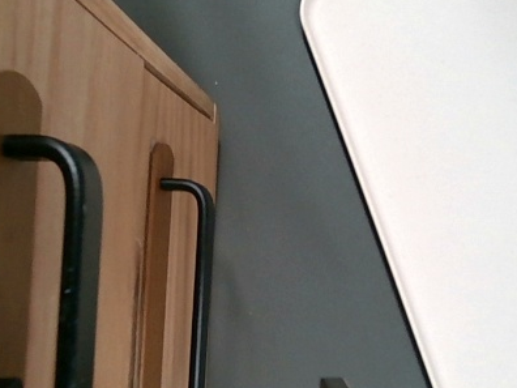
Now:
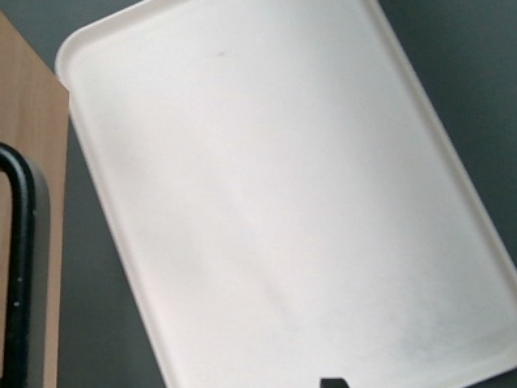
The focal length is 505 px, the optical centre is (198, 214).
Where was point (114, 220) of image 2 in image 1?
[362, 181]
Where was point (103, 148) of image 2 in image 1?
[351, 102]
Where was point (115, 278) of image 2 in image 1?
[362, 243]
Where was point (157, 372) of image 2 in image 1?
[406, 343]
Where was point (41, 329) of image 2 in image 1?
moved
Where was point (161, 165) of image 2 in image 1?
[418, 123]
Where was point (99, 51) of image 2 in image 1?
out of view
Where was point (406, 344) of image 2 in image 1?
out of view
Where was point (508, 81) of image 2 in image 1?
out of view
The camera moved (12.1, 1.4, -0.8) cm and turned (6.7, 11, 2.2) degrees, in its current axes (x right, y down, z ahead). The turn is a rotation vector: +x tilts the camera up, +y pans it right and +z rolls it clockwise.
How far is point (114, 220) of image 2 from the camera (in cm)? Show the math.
In image 1: (362, 181)
Lens distortion: small
With the camera's turn undone = (362, 181) rotated by (-6.7, -11, -2.2) degrees = (260, 236)
Shift in x = 260 - 114 = 146 px
Pixels from centre = 260 - 198 = 62 px
Depth = (focal length * move right - pixels from centre * move ahead) / shift = (505 * 12.1 - 62 * (-0.8)) / 146 = (6110.5 - (-49.6)) / 146 = 6160.1 / 146 = 42.2 cm
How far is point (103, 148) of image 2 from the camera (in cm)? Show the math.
In image 1: (351, 102)
Lens distortion: small
With the camera's turn undone = (351, 102) rotated by (-6.7, -11, -2.2) degrees = (245, 162)
Shift in x = 245 - 103 = 142 px
Pixels from centre = 245 - 198 = 47 px
Depth = (focal length * move right - pixels from centre * move ahead) / shift = (505 * 12.1 - 47 * (-0.8)) / 142 = (6110.5 - (-37.6)) / 142 = 6148.1 / 142 = 43.3 cm
